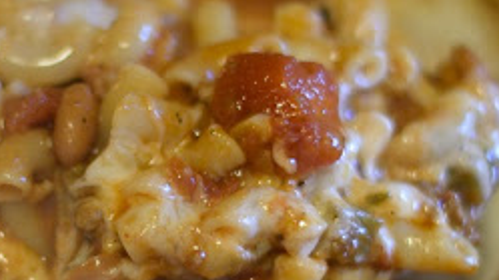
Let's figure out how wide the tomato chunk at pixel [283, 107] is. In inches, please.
Roughly 0.9 in
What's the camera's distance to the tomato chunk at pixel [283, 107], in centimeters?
Roughly 28.1 cm
